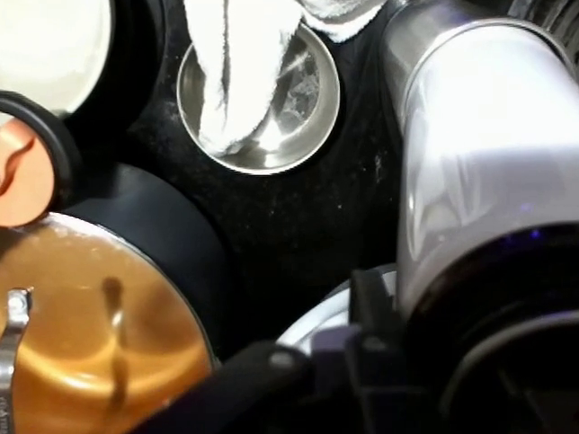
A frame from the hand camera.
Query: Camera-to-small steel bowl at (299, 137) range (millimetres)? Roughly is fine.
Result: The camera is 485 millimetres from the small steel bowl at (299, 137).
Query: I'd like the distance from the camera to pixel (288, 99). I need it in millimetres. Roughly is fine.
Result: It's 483 millimetres away.
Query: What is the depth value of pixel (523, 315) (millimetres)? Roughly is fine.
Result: Around 119 millimetres.
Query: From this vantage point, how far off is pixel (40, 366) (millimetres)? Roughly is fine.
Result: Around 557 millimetres.
